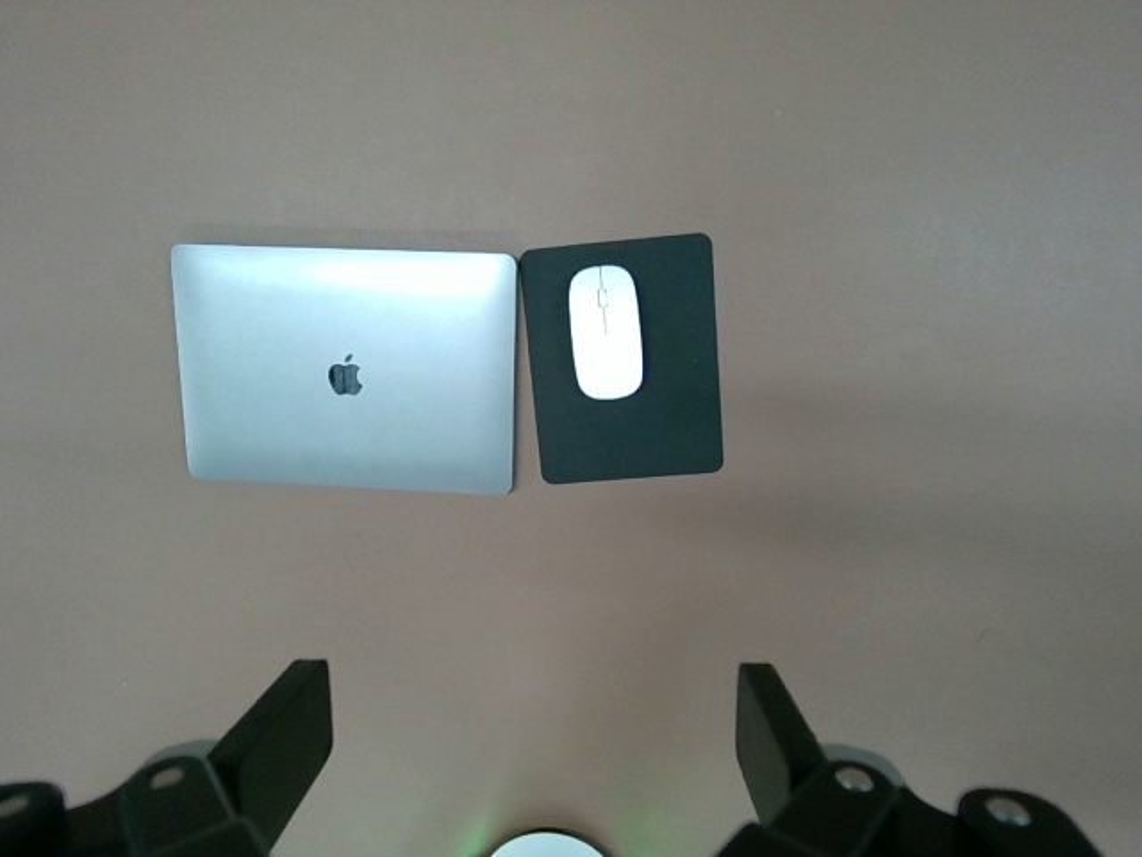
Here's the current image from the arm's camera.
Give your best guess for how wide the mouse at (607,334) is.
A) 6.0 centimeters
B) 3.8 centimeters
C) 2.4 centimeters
A
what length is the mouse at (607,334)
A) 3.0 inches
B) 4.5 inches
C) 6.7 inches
B
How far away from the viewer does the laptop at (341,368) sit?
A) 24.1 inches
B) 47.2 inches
A
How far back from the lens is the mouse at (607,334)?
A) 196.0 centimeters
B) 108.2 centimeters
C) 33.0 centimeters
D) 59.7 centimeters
D
